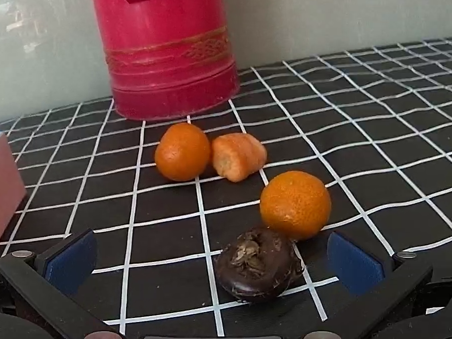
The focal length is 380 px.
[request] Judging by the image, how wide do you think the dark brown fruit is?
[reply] 0.037m
